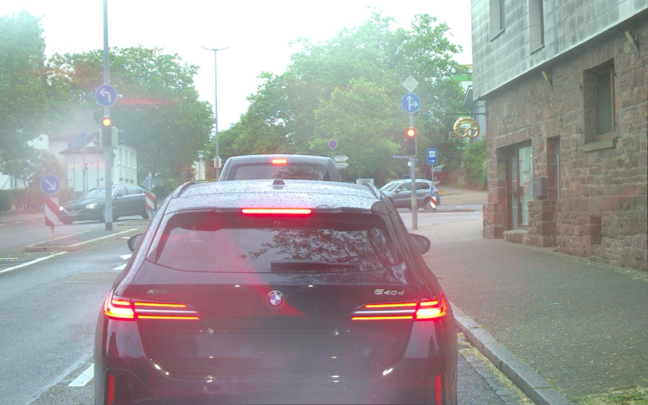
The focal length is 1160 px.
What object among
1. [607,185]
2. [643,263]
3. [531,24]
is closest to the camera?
[643,263]

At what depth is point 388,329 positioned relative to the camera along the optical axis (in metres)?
5.32

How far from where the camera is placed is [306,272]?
17.2 feet

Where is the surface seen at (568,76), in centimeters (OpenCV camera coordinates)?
(439, -217, 2062)

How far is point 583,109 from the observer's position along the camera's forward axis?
772 inches

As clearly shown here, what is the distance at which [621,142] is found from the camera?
56.9 ft

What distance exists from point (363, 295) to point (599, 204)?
45.1 feet

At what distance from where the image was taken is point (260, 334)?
17.3 ft

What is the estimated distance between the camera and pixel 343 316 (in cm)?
532

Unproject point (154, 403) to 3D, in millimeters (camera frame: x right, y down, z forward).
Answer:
(-761, 922, 5242)

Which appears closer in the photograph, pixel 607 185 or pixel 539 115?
pixel 607 185

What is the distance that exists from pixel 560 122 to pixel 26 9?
144ft

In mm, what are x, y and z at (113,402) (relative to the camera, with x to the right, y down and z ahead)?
(-953, 927, 5303)

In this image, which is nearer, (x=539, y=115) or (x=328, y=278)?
(x=328, y=278)

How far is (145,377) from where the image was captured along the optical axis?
5321 millimetres

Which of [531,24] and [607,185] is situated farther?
[531,24]

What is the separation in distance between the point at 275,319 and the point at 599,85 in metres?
14.7

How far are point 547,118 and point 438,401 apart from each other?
57.4ft

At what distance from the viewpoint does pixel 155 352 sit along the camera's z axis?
17.3 ft

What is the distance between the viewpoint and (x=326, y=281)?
529 centimetres

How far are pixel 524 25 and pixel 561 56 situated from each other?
9.79ft

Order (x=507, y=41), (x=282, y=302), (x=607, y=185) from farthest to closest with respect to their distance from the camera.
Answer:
(x=507, y=41) > (x=607, y=185) > (x=282, y=302)

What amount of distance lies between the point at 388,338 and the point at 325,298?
0.34m
